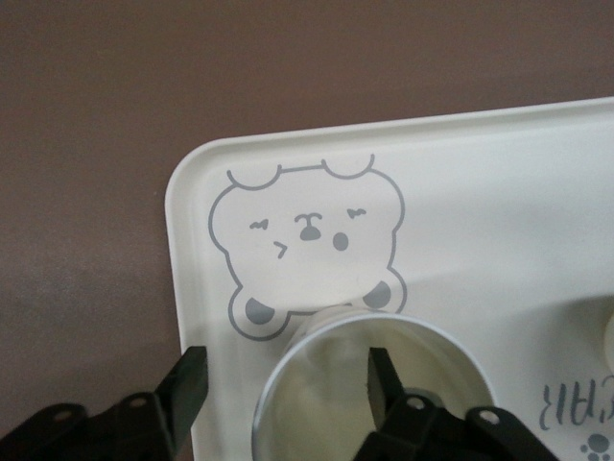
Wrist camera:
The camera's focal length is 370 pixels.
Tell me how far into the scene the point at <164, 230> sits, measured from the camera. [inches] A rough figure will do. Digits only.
8
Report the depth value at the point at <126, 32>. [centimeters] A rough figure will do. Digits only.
20
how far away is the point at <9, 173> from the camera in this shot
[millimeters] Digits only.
194
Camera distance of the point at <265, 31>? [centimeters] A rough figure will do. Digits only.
20
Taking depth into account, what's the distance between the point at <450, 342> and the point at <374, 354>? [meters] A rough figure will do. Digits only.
0.04
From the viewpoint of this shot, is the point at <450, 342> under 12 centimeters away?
No
